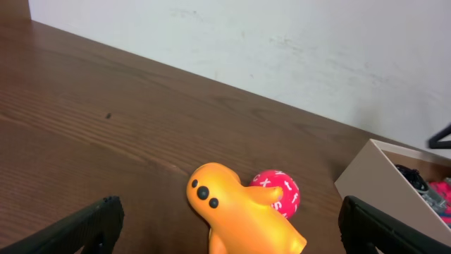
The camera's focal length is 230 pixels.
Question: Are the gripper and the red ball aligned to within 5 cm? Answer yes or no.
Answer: no

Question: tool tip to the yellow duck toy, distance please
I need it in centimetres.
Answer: 13.9

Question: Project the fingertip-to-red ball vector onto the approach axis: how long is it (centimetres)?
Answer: 14.9

